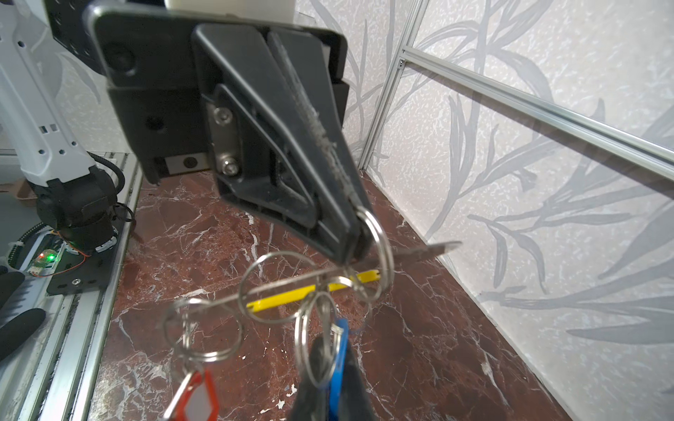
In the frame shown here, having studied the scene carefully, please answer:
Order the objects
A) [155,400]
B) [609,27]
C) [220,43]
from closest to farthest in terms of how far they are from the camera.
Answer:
[220,43] < [155,400] < [609,27]

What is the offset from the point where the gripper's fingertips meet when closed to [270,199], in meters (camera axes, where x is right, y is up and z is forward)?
(-0.020, 0.055, -0.005)

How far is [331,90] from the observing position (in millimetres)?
81

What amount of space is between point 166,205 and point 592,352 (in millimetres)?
901

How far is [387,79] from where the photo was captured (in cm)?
80.3

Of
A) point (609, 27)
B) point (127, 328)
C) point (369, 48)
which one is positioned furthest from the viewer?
point (369, 48)

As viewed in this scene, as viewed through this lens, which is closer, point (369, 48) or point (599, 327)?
point (599, 327)

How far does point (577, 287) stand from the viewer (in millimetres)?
443

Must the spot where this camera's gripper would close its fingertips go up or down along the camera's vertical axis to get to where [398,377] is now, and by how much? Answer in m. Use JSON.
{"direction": "down", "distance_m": 0.212}

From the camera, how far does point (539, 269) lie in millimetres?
493

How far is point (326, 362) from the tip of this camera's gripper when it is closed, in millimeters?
19

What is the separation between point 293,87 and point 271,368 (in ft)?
1.309

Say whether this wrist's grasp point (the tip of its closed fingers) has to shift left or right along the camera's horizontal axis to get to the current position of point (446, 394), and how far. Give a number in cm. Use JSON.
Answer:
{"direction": "right", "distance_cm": 20.2}

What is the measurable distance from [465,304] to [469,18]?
650 mm

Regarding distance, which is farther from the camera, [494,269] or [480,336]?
[494,269]

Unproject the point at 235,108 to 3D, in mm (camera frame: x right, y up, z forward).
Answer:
(-33, 34, 84)

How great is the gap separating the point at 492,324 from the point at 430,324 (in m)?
0.166

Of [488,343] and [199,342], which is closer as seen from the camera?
[199,342]

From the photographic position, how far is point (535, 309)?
1.644 feet

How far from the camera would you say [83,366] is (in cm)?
31.6

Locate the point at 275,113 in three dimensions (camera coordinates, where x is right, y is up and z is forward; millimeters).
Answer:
(-15, 26, 67)

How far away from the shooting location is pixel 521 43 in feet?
1.623

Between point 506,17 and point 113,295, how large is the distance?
2.993ft

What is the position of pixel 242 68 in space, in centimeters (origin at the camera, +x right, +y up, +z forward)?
(-2.6, 4.0, 7.1)

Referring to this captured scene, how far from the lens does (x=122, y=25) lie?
2.70 inches

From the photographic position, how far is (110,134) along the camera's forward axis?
0.622 metres

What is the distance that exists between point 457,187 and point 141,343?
2.398ft
